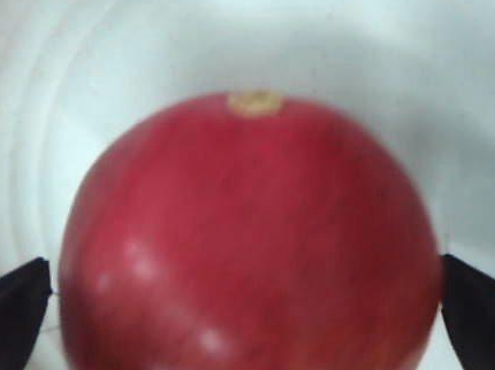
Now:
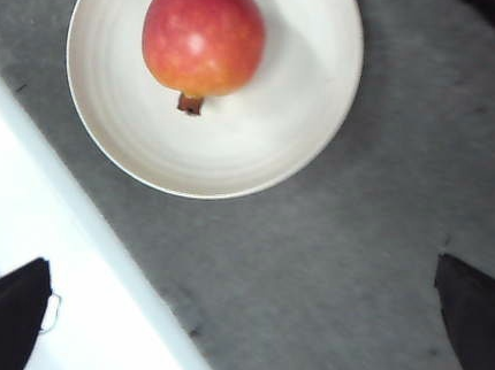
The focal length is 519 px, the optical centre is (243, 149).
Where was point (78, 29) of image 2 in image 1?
out of view
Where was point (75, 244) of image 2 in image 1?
out of view
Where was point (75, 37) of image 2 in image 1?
out of view
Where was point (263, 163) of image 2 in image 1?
out of view
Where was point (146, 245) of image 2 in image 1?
out of view
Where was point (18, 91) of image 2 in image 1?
out of view
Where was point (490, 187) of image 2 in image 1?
out of view
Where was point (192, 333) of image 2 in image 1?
out of view
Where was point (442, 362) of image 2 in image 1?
out of view
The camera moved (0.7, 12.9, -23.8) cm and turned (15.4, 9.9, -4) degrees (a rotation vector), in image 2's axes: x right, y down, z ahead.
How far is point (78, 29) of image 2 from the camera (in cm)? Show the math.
Match in image 1: out of view, so can't triangulate
Estimated depth ≈ 36.3 cm
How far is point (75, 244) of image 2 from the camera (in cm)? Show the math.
Match in image 1: out of view, so can't triangulate
Estimated depth ≈ 37.7 cm
